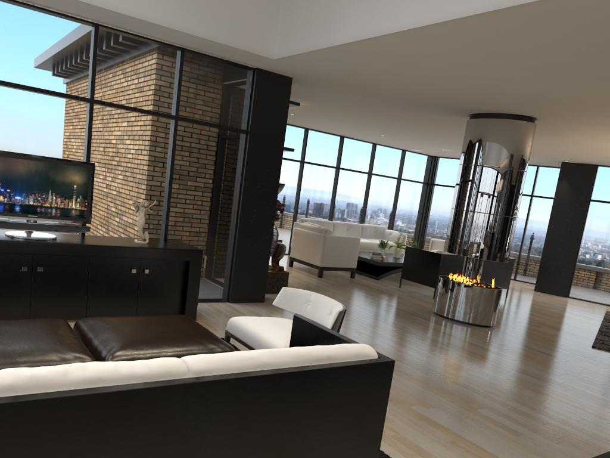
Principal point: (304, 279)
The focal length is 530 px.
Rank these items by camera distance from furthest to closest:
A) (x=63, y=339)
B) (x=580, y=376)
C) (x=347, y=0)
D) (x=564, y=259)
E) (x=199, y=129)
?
1. (x=564, y=259)
2. (x=199, y=129)
3. (x=580, y=376)
4. (x=347, y=0)
5. (x=63, y=339)

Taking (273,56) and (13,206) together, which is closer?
(13,206)

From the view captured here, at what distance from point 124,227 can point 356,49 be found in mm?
2940

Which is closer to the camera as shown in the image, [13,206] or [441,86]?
[13,206]

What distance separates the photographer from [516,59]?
168 inches

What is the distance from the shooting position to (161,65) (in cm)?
542

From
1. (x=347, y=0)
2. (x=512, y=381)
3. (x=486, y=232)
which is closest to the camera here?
(x=347, y=0)

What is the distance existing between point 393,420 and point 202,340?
1.43 metres

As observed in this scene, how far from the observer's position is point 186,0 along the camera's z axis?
480 cm

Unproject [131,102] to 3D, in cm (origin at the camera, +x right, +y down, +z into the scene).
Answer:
(-176, -180, 533)

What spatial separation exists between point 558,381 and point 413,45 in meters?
3.38

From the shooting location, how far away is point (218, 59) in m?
5.71

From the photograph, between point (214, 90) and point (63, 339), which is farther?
point (214, 90)

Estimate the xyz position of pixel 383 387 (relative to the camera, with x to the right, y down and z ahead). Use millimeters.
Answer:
(370, 509, 2485)

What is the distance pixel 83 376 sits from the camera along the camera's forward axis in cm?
173

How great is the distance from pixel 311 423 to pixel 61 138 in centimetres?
414

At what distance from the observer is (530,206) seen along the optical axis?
1235 centimetres

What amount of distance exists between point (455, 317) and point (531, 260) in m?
6.40

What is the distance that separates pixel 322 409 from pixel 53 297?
3.33 meters

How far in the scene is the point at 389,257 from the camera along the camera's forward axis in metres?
10.7

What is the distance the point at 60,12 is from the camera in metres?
4.77

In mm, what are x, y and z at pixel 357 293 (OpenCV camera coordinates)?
(818, 221, 8159)

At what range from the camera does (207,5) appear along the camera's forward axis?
492cm
